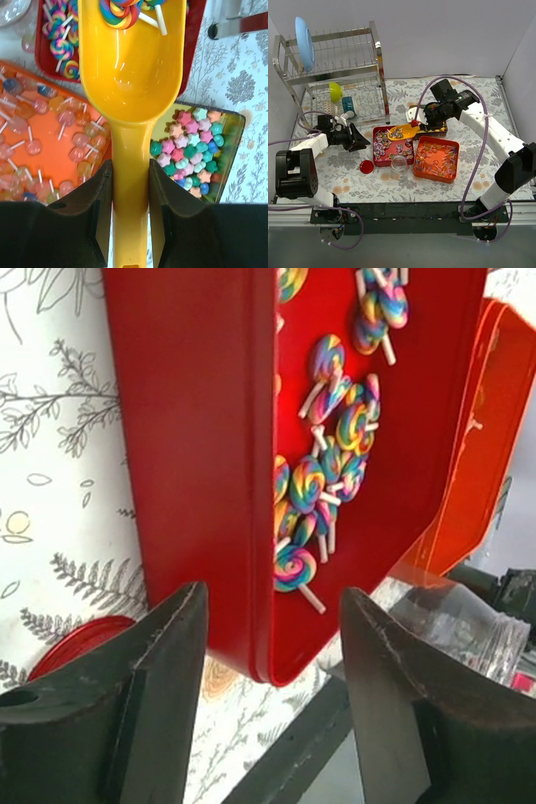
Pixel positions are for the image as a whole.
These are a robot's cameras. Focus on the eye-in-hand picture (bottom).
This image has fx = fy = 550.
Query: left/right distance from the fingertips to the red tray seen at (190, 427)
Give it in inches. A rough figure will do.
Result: left: 1 in
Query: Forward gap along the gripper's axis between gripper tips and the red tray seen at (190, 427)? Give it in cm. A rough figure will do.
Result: 5 cm
